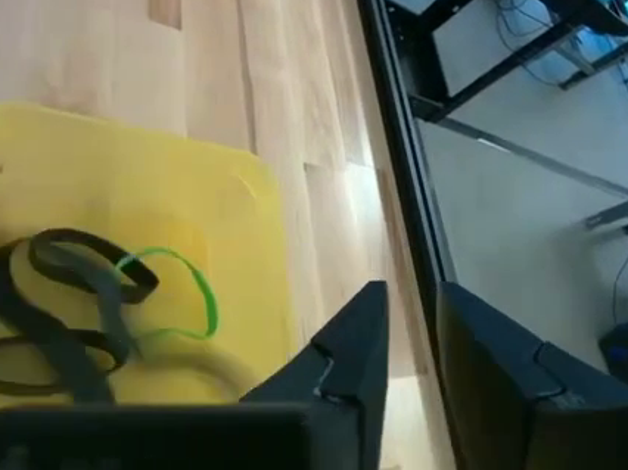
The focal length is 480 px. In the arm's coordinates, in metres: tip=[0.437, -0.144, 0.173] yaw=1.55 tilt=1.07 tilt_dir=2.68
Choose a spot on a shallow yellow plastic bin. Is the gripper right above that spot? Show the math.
Shallow yellow plastic bin: pixel (152, 189)
Where the gripper would land: (167, 419)
Error right in the picture ≈ -0.039 m
Error up in the picture ≈ 0.106 m
Picture right, in the arm's axes = (cos(yaw), sin(yaw)) = (cos(1.55), sin(1.55)) = (0.021, 1.000)
Picture up, in the arm's axes = (-sin(yaw), cos(yaw)) = (-1.000, 0.021)
Move = error right · picture right + error up · picture up = -0.039 · (0.021, 1.000) + 0.106 · (-1.000, 0.021) = (-0.107, -0.037) m
New position = tip + move = (0.437, -0.144) + (-0.107, -0.037) = (0.330, -0.181) m
Distance to move = √((-0.107)² + (-0.037)²) = 0.113 m
Lined up (within 0.02 m)? 0.113 ≥ 0.02, so no
